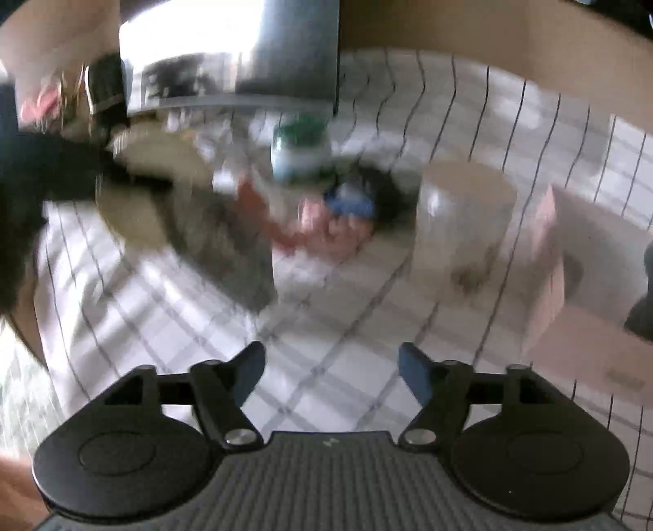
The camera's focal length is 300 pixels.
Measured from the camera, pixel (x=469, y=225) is 7.3 inches away.
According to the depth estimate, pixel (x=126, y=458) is 1.6 inches from the camera.
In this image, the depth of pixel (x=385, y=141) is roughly 15.2 inches.
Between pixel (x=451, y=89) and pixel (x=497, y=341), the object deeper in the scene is pixel (x=451, y=89).
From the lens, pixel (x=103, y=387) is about 7.5 inches away.
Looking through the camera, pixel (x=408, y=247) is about 11.6 inches away.
